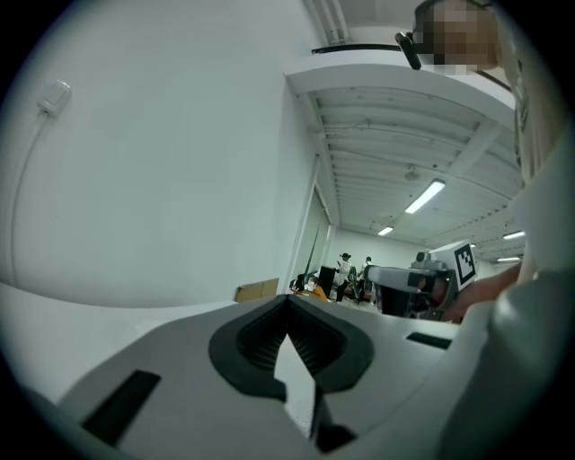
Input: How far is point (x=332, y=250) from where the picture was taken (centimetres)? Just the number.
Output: 441.3
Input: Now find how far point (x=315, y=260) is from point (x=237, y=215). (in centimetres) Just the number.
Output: 340.0
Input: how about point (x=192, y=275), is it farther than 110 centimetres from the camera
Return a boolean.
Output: false
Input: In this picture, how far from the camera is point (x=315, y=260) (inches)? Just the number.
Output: 149.6
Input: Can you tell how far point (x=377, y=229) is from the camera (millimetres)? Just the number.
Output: 3917
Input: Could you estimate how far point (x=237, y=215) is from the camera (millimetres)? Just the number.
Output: 727
